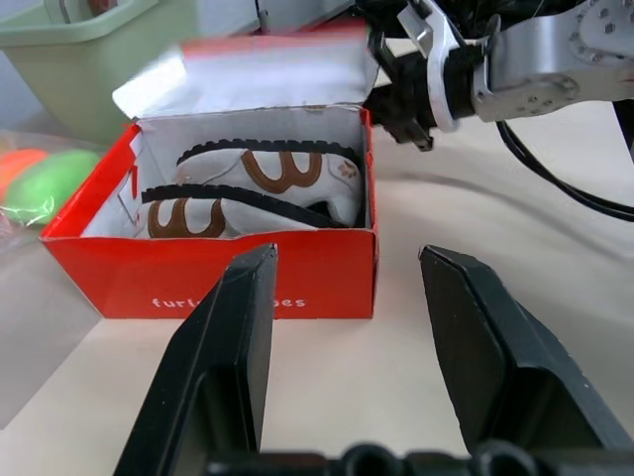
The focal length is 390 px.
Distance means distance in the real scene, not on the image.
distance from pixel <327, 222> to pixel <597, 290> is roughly 188 millimetres
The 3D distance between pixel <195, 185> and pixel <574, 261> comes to 276 millimetres.
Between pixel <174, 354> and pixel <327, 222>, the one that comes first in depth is pixel <174, 354>.
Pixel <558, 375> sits 61 millimetres from the camera.
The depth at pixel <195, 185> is 276 millimetres.
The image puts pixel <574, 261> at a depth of 280 millimetres.
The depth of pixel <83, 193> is 269 millimetres.
